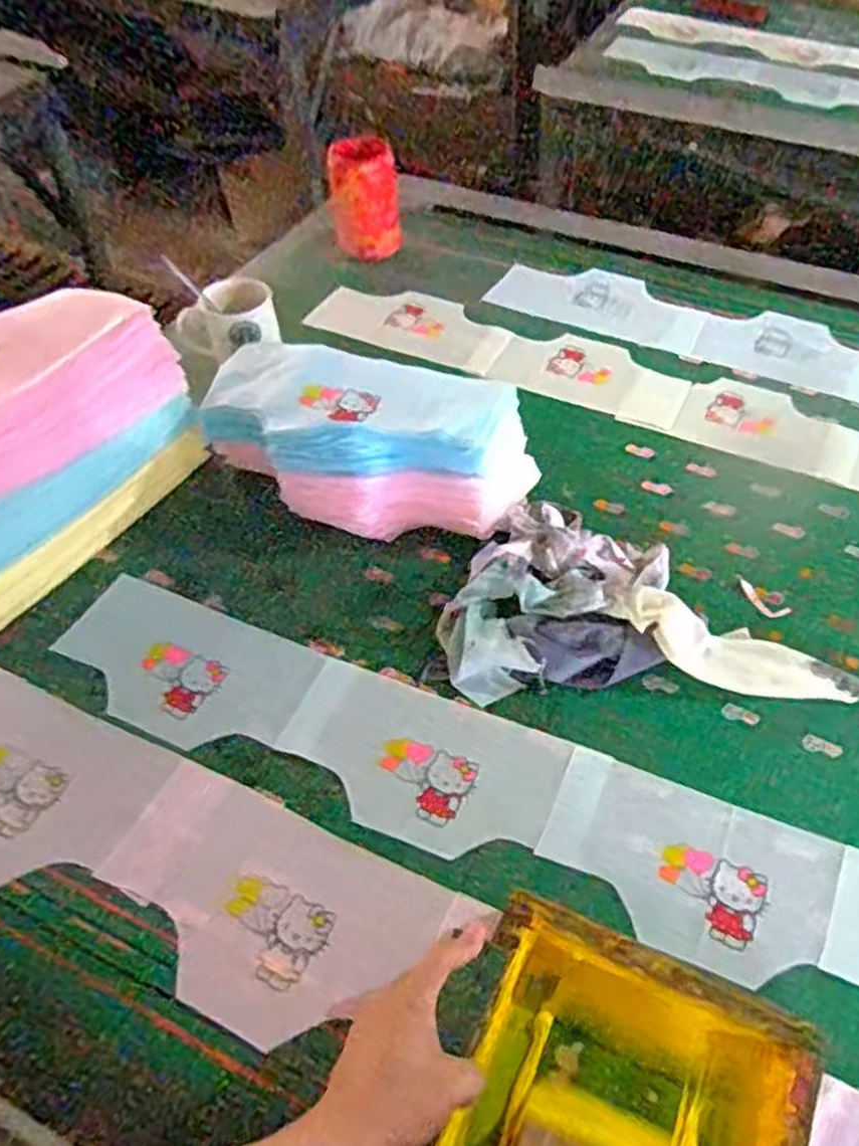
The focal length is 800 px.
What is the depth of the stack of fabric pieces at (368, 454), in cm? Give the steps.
Endpoints: (199, 408), (540, 478)
Actual span ≈ 38.1 cm
Span in pixels = √((540 − 199)² + (478 − 408)²) = 348 px
Distance from the camera = focal length × actual span ÷ span in pixels = 800 × 38.1 ÷ 348 = 87.6 cm
